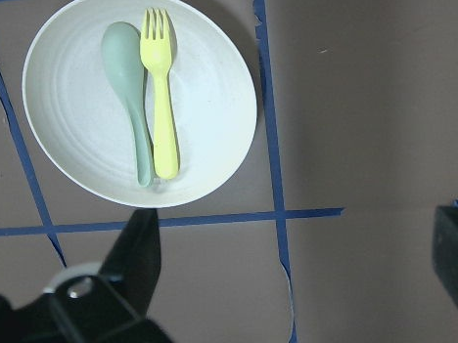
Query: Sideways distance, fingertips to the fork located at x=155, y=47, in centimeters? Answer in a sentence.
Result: Taken left-right from the claw, the fork is located 10.4 cm left.
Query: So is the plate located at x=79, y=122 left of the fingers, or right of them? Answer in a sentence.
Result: Relative to the gripper, the plate is on the left.
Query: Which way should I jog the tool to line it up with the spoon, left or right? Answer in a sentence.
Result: Measured against the claw, the spoon lies left.
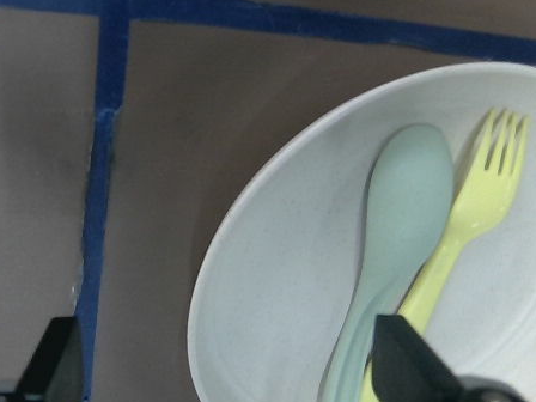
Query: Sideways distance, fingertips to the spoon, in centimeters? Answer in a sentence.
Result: Taken left-right from the claw, the spoon is located 7.4 cm right.
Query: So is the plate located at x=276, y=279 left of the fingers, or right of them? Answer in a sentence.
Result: Relative to the gripper, the plate is on the right.
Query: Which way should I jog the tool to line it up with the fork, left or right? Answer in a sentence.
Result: Measured against the claw, the fork lies right.
